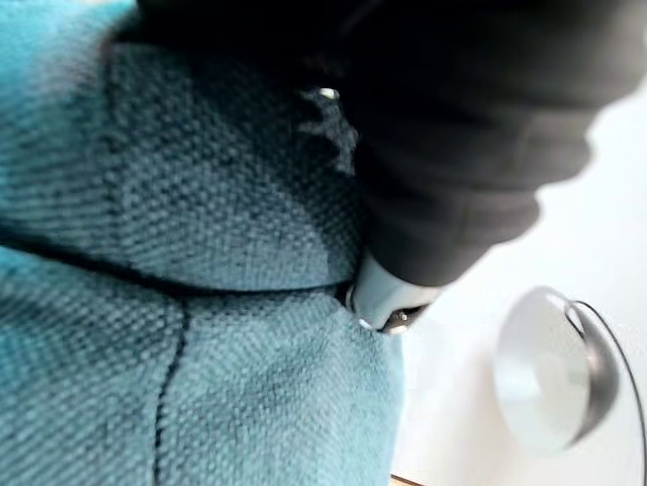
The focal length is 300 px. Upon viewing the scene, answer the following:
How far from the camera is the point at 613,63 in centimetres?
4.1

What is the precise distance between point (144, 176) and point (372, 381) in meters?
0.091

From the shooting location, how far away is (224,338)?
0.069 meters

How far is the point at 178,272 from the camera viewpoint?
6.8 cm

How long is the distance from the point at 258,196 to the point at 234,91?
0.021 meters

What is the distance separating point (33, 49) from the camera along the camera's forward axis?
0.199 feet

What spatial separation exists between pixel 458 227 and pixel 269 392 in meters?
0.059

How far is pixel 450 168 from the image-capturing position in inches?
2.11

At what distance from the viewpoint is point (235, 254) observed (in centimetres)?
6.8

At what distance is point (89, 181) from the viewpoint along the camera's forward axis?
0.060 meters

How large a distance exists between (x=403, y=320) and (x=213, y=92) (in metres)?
0.072

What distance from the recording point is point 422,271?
0.071 meters

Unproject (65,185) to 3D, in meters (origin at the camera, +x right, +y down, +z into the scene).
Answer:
(-0.052, -0.012, 0.060)

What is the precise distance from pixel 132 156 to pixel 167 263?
0.88 inches

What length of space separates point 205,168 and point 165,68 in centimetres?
2.0

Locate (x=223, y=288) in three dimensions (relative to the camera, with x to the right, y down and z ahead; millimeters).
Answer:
(-25, 9, 71)

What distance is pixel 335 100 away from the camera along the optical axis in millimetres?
69

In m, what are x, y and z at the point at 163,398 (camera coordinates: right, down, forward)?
(-0.035, 0.031, 0.063)
